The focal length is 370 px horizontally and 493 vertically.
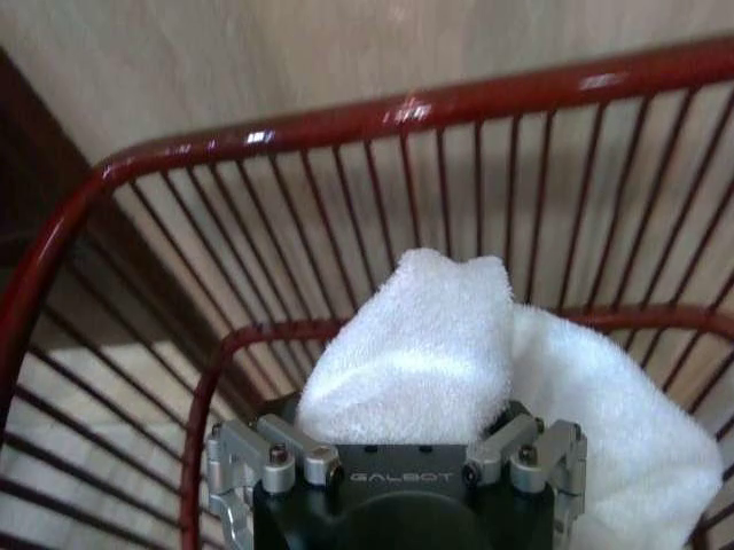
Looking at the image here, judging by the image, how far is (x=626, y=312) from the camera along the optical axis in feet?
0.88

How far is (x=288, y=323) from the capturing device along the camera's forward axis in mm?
321
